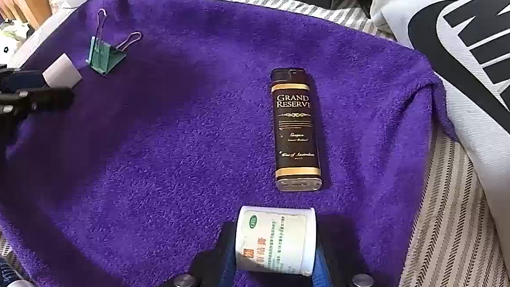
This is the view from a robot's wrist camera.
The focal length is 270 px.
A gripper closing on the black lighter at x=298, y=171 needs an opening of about 22 mm.
